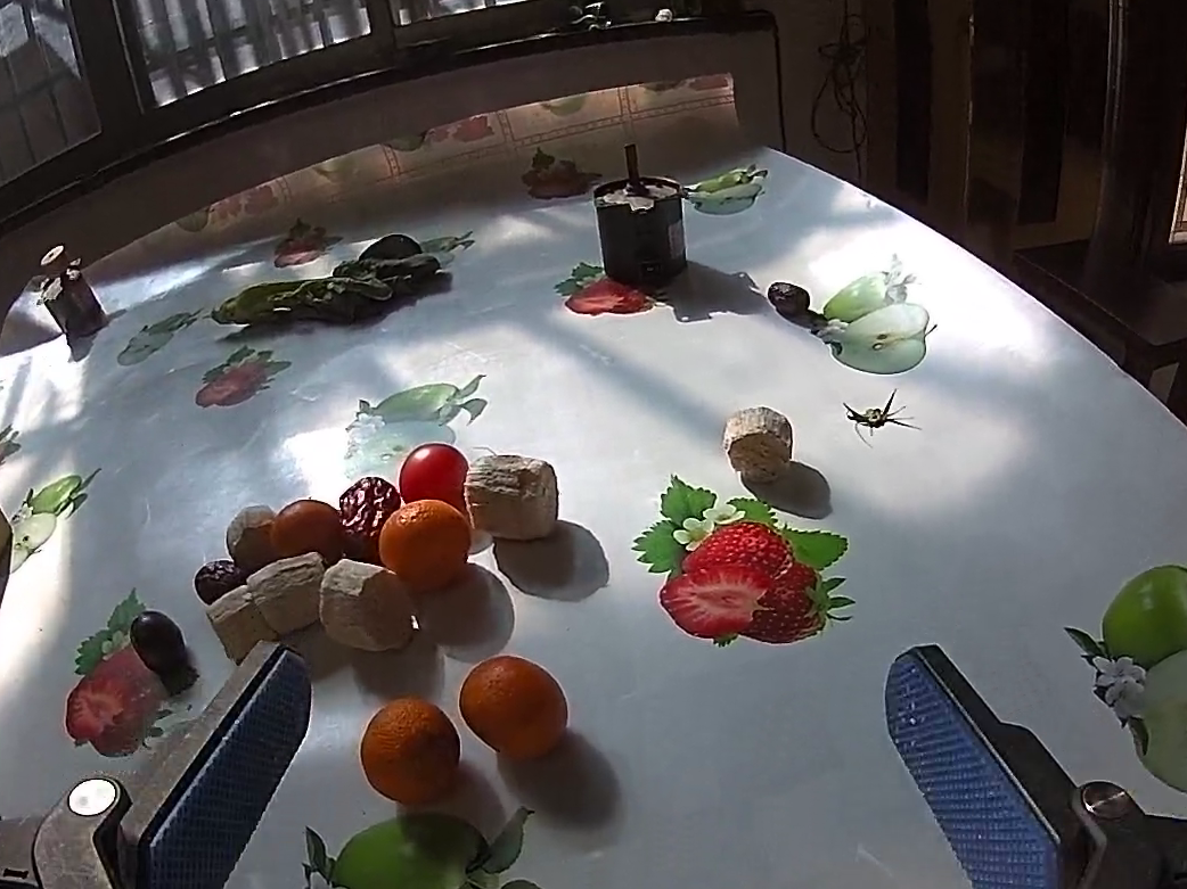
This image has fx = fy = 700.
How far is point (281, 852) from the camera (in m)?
0.182
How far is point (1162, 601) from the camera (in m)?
0.188
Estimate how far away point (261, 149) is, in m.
1.171
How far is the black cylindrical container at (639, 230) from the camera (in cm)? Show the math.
Actual span ~ 5.7 cm
Opposite edges: (597, 220), (682, 216)
Apparent span = sqrt((682 - 597)**2 + (220 - 216)**2) = 85 px
Depth = focal length * actual span / apparent span = 700 * 5.7 / 85 = 46.9 cm
